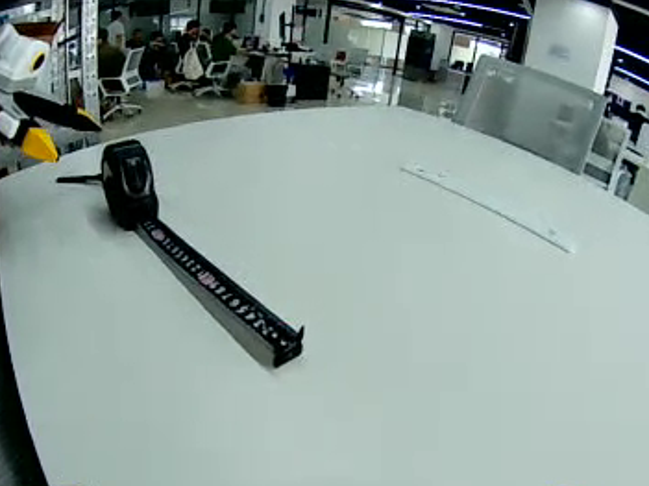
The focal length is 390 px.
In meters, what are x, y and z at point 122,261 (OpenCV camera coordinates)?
(-0.190, 0.012, 0.337)

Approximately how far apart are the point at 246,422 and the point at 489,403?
16.3cm

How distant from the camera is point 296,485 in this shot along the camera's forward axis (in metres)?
0.17

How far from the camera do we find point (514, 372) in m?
0.27

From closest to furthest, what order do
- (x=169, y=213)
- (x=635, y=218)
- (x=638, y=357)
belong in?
1. (x=638, y=357)
2. (x=169, y=213)
3. (x=635, y=218)

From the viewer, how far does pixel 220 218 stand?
42.0cm

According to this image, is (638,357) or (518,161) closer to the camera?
(638,357)

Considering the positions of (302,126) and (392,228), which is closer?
(392,228)

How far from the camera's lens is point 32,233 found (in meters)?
0.37

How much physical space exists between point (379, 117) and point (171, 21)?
597.5cm

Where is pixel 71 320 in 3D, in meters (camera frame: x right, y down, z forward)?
(-0.201, 0.054, 0.261)

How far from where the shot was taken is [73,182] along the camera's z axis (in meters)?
0.50

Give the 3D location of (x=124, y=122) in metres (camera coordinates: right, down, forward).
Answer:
(-2.056, -1.353, 3.642)

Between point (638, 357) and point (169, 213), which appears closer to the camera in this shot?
point (638, 357)

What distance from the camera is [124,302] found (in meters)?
0.29

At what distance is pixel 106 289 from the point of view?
0.30 m

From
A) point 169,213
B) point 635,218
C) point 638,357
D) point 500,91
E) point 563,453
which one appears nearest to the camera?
point 563,453

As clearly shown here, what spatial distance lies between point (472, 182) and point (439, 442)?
0.53m

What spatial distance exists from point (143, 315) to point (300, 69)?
5.03 m

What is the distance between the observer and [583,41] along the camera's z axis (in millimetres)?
3590

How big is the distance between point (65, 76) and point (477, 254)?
174.0 cm

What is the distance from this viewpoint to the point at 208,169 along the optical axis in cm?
56.1

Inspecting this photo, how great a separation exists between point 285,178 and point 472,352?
1.176ft
